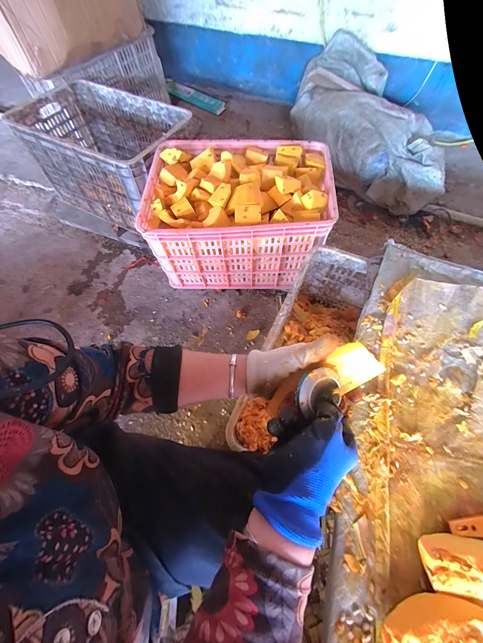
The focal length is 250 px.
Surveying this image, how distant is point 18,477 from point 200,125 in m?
1.496

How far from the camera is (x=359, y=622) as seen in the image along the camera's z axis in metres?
0.358

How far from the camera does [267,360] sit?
12.60 inches

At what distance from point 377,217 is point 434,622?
1.144 metres

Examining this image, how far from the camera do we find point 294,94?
1.208m

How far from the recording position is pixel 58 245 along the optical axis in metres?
1.049

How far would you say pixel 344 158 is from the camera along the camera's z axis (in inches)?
38.45

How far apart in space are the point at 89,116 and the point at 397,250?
1.281 meters

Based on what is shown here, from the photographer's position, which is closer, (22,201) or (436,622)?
(436,622)

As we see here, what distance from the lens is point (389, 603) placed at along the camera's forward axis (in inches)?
14.10

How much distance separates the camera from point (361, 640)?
34.8 centimetres

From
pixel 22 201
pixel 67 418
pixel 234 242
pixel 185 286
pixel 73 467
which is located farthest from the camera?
pixel 22 201

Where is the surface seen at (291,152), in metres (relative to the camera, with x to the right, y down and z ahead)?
(0.147, -0.500, 0.748)

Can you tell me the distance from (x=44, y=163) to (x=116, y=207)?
31.5cm

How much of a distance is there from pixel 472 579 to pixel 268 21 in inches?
67.09

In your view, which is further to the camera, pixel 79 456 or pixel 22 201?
pixel 22 201

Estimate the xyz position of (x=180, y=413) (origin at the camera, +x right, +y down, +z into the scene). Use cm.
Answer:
(-18.8, 28.4, 78.2)

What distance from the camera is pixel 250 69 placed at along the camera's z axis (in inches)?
46.20

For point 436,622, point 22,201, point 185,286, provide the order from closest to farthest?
point 436,622
point 185,286
point 22,201

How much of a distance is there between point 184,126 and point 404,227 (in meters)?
0.915

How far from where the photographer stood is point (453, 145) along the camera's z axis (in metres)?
1.112

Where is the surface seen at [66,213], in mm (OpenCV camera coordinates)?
(-739, -458, 1069)

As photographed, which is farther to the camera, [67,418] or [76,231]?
[76,231]
